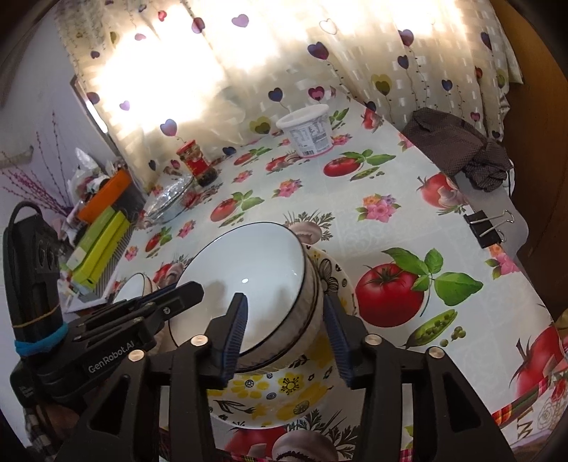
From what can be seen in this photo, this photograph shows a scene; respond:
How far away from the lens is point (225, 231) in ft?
1.25

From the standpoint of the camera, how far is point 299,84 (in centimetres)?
53.3

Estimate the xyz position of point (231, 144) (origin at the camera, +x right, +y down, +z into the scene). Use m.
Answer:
(-0.178, -0.330, 0.683)

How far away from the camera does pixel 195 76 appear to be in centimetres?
49.6

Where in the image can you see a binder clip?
[488, 227]

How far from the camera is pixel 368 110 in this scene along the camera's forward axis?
1.296 feet

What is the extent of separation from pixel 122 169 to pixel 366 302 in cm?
95.3

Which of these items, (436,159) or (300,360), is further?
(436,159)

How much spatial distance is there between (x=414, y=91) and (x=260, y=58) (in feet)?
1.59

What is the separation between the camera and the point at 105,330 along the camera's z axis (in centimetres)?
9.2

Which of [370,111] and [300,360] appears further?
[370,111]

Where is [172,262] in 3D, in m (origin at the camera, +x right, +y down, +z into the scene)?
(-0.223, 0.041, 0.397)

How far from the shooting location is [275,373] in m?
0.17

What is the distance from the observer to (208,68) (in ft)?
1.59

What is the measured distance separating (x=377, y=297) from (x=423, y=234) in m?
0.09

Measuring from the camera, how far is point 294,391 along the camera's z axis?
14.8 cm

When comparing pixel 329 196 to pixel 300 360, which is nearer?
pixel 300 360

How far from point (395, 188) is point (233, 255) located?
0.23 m
